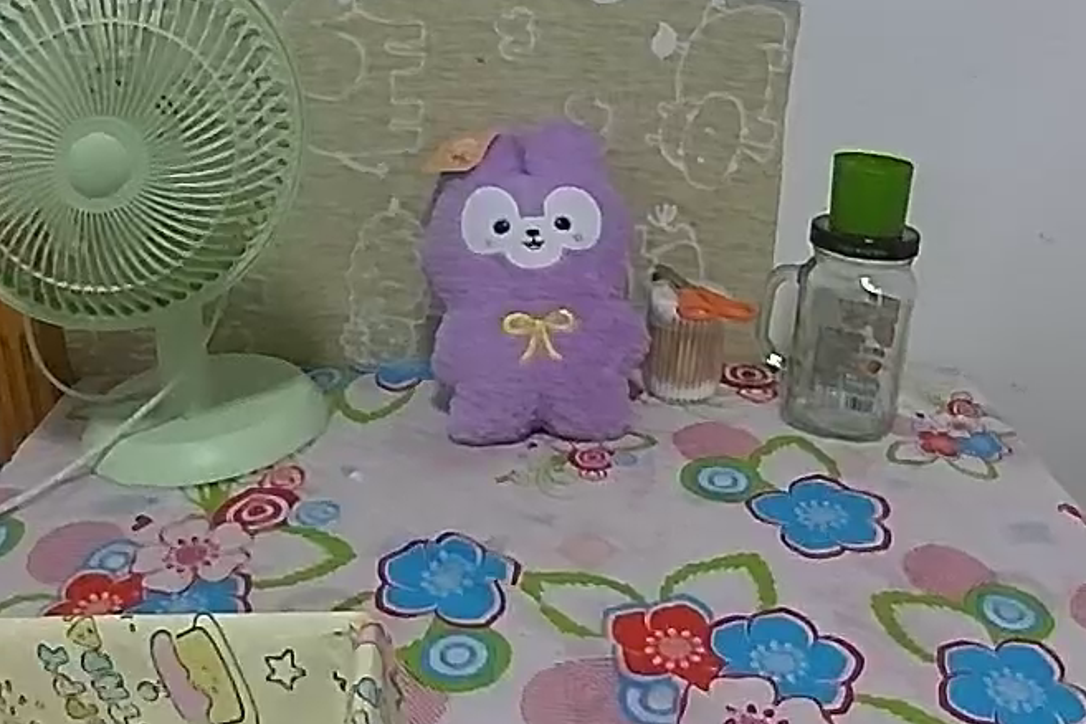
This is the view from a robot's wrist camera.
Can you estimate how wide the purple plush at (539, 338) actually is? A rough figure will do. Reply in plain English. In reality, the purple plush at (539, 338) is 13 cm wide.
depth of the green fan at (116, 121)
A rough figure will do. Reply in plain English. From the look of it, the green fan at (116, 121) is 43 cm from the camera.
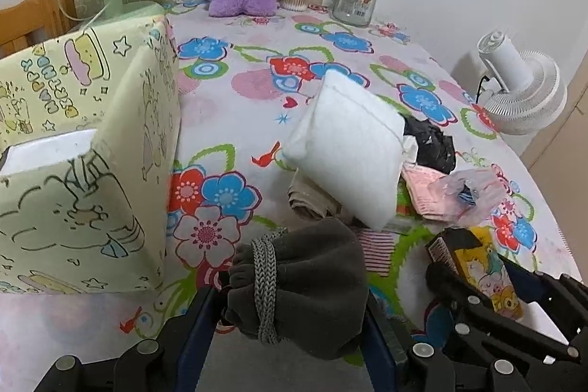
Can you estimate how wide the dark grey fleece drawstring pouch at (299, 285) actually is? A rough figure will do. Reply in plain English. In reality, the dark grey fleece drawstring pouch at (299, 285) is 5 cm wide.
depth of the dark grey fleece drawstring pouch at (299, 285)
A rough figure will do. Reply in plain English. From the look of it, the dark grey fleece drawstring pouch at (299, 285) is 10 cm from the camera.
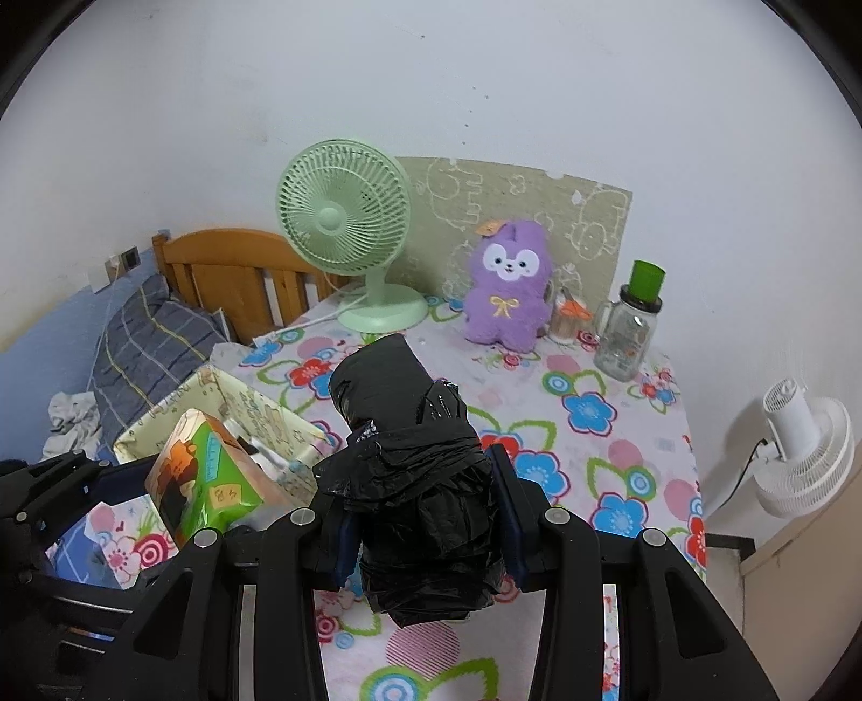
Can you estimate how wide the purple plush toy at (507, 308) actually is? A rough figure will do. Reply in plain English. In reality, the purple plush toy at (507, 308) is 12 cm wide.
depth of the green cap at (645, 283)
A rough figure will do. Reply in plain English. From the look of it, the green cap at (645, 283) is 39 cm from the camera.
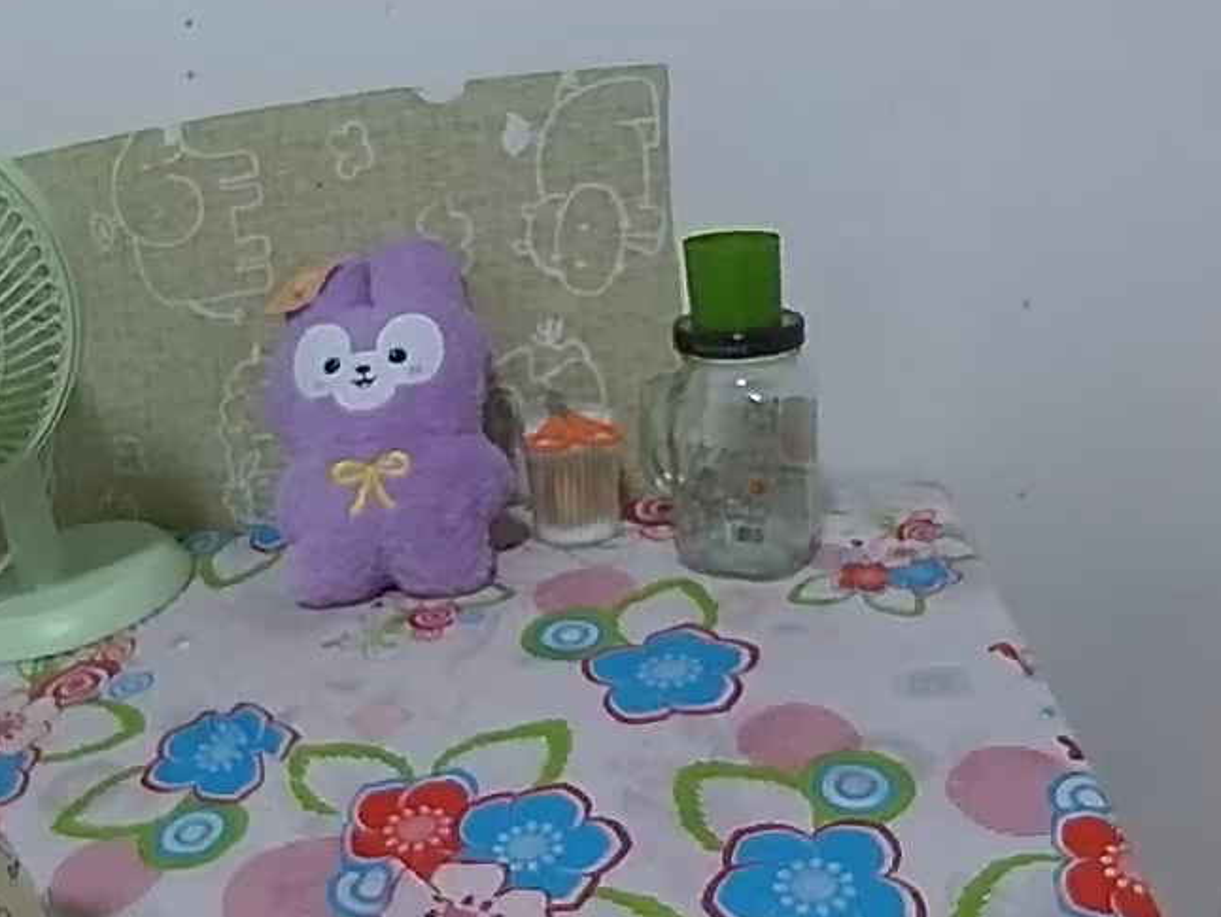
Can you estimate how wide the plush at (392, 486) actually is? A rough figure will do. Reply in plain English. In reality, the plush at (392, 486) is 12 cm wide.
depth of the plush at (392, 486)
A rough figure will do. Reply in plain English. From the look of it, the plush at (392, 486) is 65 cm from the camera.
